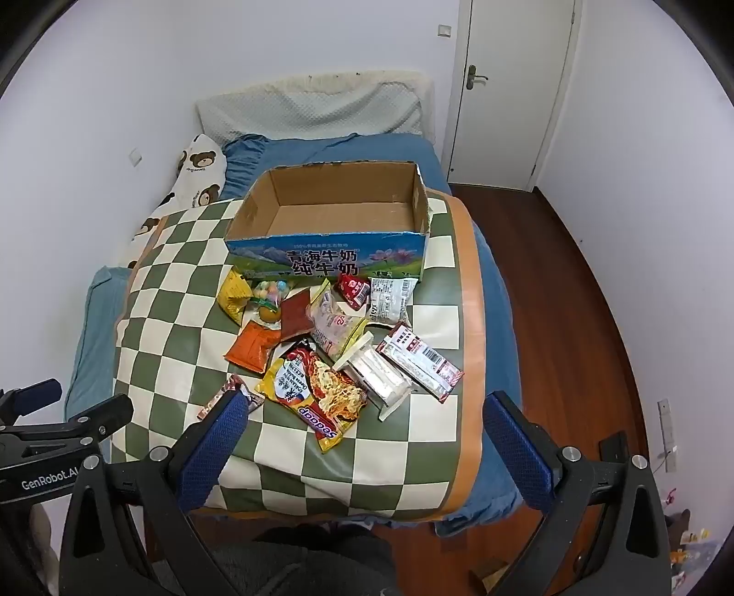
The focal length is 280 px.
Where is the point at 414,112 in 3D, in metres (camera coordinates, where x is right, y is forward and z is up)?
(0.341, 1.539, 1.318)

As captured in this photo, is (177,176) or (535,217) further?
(535,217)

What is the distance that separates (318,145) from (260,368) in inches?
63.06

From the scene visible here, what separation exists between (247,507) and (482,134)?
2479mm

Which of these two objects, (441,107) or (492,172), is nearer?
(441,107)

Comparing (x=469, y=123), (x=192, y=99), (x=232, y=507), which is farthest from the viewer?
(x=469, y=123)

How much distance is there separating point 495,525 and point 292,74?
105.84 inches

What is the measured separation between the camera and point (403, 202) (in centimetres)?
64.4

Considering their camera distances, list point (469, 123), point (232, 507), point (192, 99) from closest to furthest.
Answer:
point (232, 507) < point (192, 99) < point (469, 123)

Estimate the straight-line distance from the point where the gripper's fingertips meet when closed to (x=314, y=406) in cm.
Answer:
29.9

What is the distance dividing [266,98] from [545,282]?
2197 mm

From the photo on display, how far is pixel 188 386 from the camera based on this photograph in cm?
44.6

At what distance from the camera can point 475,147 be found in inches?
72.95

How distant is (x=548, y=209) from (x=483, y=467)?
240.6 cm

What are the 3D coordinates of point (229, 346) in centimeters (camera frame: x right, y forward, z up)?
(-24.9, 48.2, -6.9)

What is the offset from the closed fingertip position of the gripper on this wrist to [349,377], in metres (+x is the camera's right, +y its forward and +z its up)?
(-0.022, 0.301, -0.068)

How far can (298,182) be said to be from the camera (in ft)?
2.024

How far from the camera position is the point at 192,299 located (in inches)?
20.76

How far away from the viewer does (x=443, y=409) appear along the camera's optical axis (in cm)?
41.5

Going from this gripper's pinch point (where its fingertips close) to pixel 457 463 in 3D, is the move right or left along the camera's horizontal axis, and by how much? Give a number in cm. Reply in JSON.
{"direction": "right", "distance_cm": 14.9}

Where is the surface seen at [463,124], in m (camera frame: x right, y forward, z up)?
(0.746, 1.697, 1.387)

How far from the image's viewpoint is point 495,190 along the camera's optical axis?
211.1cm

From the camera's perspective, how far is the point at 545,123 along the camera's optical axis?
5.170 feet

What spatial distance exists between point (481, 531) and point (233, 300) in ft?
4.135

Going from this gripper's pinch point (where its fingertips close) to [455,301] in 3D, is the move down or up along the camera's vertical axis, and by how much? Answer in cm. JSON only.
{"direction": "up", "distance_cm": 5.0}

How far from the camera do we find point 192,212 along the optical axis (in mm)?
692

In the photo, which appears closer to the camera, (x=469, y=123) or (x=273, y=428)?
(x=273, y=428)
